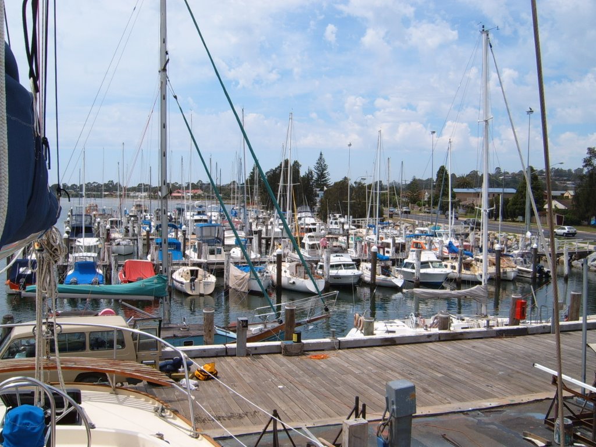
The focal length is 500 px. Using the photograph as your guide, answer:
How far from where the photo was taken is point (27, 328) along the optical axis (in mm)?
9539

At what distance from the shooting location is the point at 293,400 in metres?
10.1

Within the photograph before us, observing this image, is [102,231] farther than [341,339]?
Yes

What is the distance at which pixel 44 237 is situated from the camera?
4.90 meters

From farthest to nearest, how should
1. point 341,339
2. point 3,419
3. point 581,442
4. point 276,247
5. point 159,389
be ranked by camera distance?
point 276,247, point 341,339, point 159,389, point 581,442, point 3,419

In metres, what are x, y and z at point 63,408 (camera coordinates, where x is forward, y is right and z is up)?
(5.80, -2.73, -2.15)

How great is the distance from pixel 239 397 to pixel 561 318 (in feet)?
48.5

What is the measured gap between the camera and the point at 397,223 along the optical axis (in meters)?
64.7

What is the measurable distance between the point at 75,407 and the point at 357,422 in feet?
12.1

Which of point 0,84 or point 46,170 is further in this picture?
point 46,170

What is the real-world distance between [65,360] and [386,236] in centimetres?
4898

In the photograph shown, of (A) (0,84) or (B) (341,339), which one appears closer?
(A) (0,84)

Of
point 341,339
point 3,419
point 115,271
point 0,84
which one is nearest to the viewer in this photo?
point 0,84

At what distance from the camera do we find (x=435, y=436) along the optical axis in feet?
28.4

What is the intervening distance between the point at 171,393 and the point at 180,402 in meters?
0.54

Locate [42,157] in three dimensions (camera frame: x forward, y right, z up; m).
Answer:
(3.67, -1.87, 0.49)

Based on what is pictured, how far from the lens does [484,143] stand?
914 inches

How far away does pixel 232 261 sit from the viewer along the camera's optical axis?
129 ft

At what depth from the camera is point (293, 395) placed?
33.9 ft

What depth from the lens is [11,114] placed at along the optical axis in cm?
295

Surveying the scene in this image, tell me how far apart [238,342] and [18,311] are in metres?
22.1

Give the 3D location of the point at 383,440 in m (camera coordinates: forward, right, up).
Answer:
(7.16, 1.23, -3.12)

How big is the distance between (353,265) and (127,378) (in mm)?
29771
